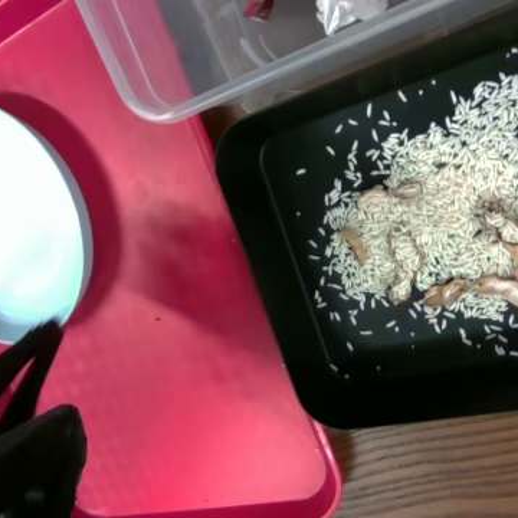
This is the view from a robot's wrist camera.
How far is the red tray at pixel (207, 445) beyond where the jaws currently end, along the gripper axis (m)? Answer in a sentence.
The approach depth from the fingertips to the red tray at pixel (207, 445) is about 0.196 m.
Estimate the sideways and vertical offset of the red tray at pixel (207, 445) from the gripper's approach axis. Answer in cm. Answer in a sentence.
The sideways and vertical offset from the gripper's axis to the red tray at pixel (207, 445) is 7.9 cm to the left and 21.1 cm down.
